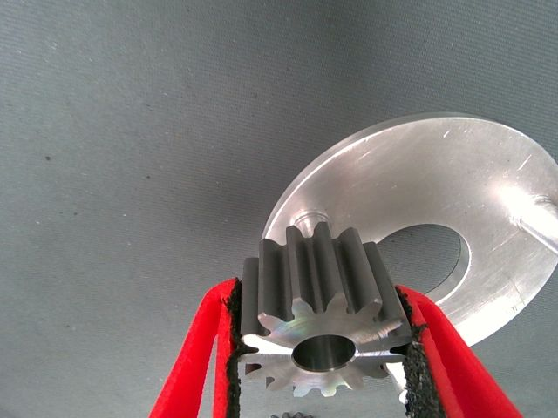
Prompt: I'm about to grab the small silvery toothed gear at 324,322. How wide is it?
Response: About 1.4 in, judging by the image.

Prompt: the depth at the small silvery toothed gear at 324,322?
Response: Its depth is about 2.9 in.

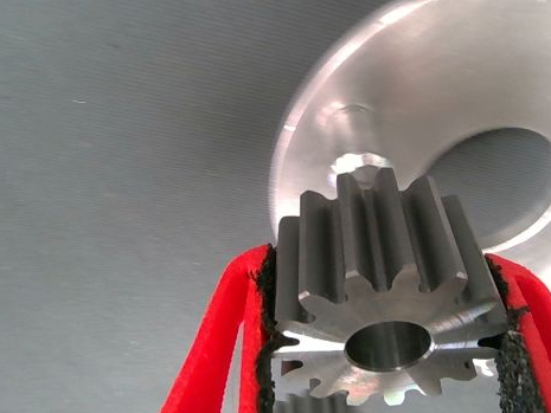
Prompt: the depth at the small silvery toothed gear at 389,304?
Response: Its depth is about 2.9 in.

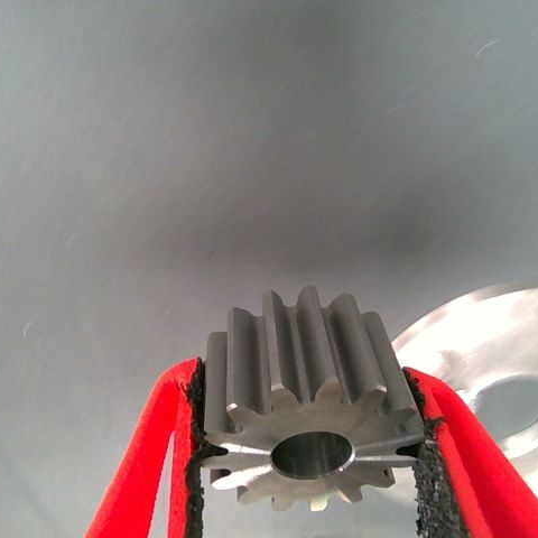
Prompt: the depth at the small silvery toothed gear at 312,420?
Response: Its depth is about 2.9 in.

